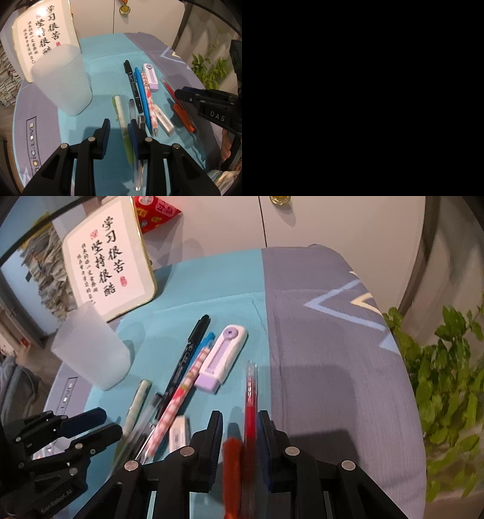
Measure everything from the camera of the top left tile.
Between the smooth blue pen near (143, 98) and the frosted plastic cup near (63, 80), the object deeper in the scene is the smooth blue pen.
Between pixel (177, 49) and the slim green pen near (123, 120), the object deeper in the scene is pixel (177, 49).
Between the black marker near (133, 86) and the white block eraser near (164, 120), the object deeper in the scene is the black marker.
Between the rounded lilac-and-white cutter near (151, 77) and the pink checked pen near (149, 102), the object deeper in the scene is the rounded lilac-and-white cutter.
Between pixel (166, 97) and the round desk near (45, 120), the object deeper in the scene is pixel (166, 97).
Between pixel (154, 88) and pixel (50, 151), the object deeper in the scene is pixel (154, 88).
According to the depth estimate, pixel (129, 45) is twenty-eight centimetres from the camera.
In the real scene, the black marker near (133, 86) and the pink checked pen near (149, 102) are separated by five centimetres, point to point.
